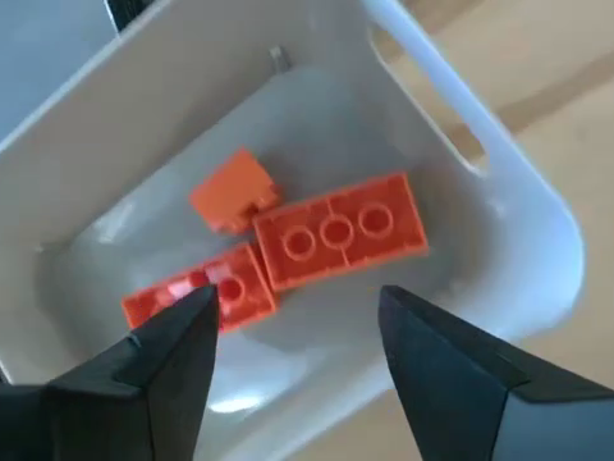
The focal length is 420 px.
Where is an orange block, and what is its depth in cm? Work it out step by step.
Location: (329, 236)
Edge pixels: (262, 253), (417, 211)
Size in pixels = sqrt((417 - 262)**2 + (253 - 211)**2) = 161 px
Actual size ~ 6.4 cm
Distance = focal length * actual size / size in pixels = 420 * 6.4 / 161 = 16.7 cm
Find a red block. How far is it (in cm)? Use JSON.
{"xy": [232, 270], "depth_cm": 17.7}
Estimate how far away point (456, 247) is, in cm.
18.2
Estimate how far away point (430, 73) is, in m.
0.118
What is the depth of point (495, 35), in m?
0.181
